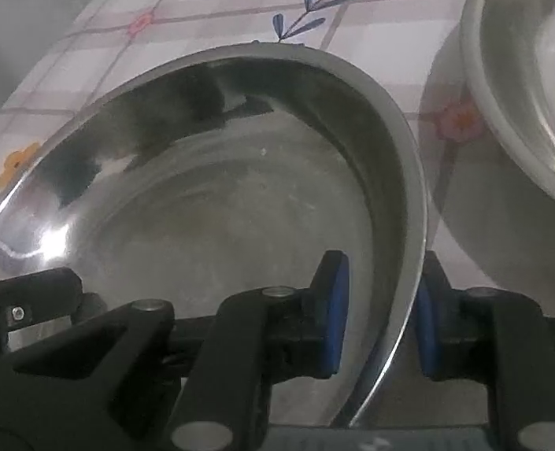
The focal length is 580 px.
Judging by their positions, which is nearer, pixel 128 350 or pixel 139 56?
pixel 128 350

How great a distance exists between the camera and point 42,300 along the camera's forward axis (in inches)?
7.69

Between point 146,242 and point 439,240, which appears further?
point 146,242

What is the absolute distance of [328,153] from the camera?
0.18 metres

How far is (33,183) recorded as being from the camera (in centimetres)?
22.6

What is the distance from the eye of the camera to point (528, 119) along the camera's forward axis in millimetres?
169

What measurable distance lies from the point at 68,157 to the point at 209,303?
8.8 centimetres

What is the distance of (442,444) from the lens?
0.06 m

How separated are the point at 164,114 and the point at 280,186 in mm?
57

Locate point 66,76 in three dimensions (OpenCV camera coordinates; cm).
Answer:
(-14.1, -9.1, 36.1)

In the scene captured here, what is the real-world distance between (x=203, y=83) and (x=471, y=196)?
0.10 m

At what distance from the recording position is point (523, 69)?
0.586ft

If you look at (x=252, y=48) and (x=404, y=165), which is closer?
(x=404, y=165)

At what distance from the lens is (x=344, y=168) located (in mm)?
175

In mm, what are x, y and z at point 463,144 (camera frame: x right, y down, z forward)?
(64, -27, 194)

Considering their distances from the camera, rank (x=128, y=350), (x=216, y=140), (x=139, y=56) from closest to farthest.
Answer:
(x=128, y=350) < (x=216, y=140) < (x=139, y=56)

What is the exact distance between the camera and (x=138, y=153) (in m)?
0.22

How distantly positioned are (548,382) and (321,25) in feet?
0.76

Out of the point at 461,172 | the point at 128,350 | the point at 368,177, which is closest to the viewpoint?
the point at 128,350

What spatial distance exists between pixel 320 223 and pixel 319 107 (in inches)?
1.44

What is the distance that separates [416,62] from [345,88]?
0.07m

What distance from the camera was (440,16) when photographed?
0.766 ft

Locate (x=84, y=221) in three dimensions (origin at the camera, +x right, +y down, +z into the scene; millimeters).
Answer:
(-79, 0, 231)
